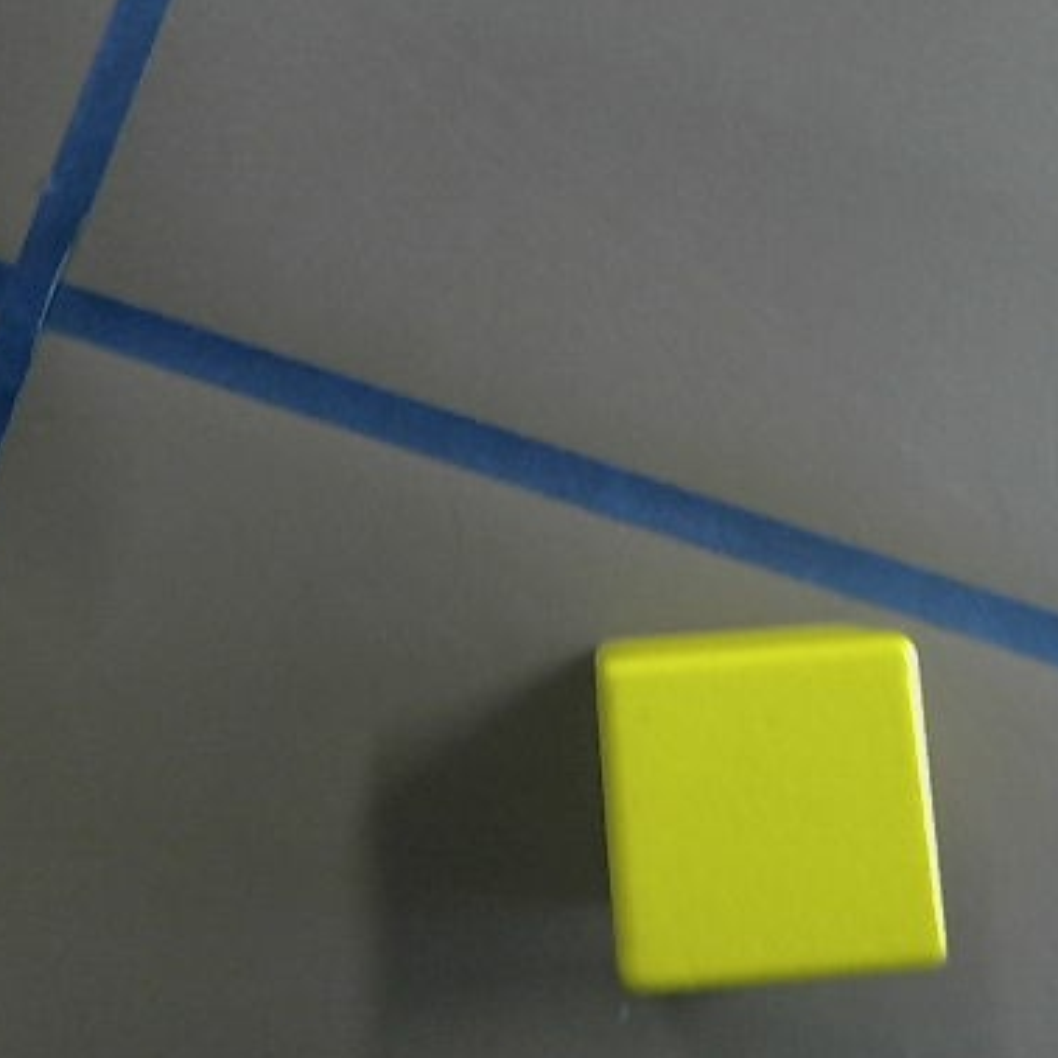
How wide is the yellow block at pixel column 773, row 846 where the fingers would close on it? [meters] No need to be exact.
roughly 0.05 m
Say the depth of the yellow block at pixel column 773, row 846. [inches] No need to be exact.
It's 8 in away.
